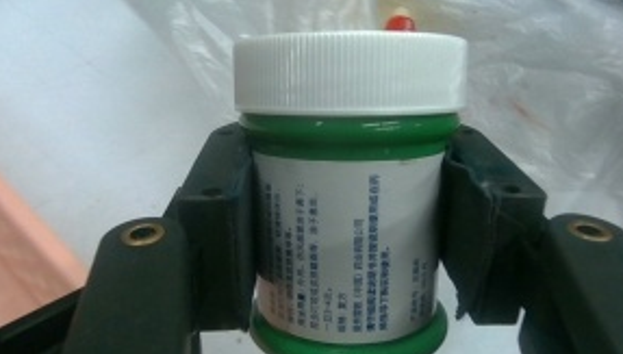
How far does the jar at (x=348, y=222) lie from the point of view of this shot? 8.8cm
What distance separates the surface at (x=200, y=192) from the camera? 8.0cm
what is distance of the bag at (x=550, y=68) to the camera 36.1cm
